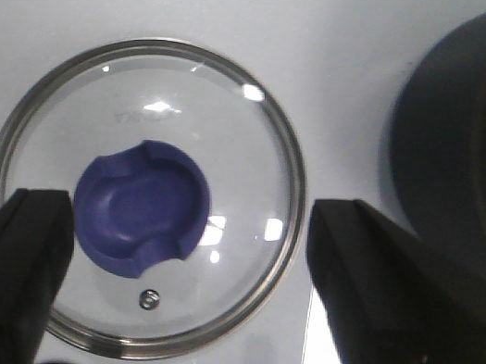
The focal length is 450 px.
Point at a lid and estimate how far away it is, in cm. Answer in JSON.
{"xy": [145, 181], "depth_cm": 20.4}
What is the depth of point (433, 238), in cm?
22.1
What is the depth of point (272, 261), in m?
0.251
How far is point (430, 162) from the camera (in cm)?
20.7
